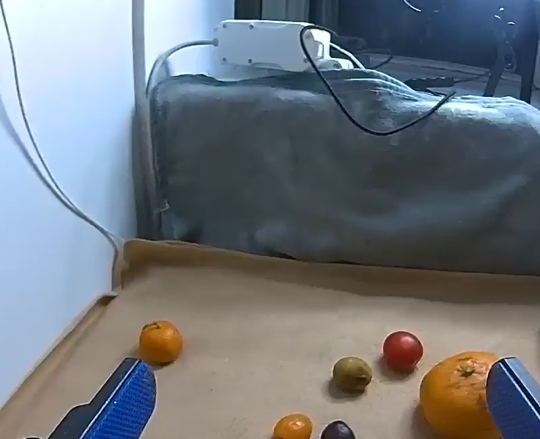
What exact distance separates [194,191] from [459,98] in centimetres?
29.7

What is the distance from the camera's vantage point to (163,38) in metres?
0.45

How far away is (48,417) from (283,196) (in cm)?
30.5

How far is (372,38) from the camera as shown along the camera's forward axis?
1.09m

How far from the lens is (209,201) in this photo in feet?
1.49

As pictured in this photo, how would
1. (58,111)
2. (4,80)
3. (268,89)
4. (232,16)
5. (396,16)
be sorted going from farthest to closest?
(396,16)
(232,16)
(268,89)
(58,111)
(4,80)

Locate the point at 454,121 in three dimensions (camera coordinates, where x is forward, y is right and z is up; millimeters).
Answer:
(361, 173, 96)

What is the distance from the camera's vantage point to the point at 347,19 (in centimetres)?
107.5

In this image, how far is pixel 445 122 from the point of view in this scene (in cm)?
36.3

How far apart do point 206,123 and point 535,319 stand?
397mm

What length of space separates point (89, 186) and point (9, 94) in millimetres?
134

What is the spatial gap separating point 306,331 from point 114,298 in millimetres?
203

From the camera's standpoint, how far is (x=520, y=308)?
0.37m

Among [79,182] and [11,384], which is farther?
[79,182]

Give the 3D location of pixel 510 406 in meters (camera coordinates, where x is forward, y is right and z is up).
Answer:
(0.081, 0.057, -0.045)

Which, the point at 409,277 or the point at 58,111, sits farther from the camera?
the point at 409,277

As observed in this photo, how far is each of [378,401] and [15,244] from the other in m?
0.31

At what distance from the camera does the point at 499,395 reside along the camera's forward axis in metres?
0.09

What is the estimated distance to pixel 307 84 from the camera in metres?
0.40

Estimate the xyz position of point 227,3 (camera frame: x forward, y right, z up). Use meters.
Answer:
(0.626, -0.079, 0.361)

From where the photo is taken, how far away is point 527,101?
437mm

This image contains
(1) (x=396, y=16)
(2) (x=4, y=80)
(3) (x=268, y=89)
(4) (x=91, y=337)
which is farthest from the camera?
(1) (x=396, y=16)

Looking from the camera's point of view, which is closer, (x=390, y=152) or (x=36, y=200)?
(x=36, y=200)
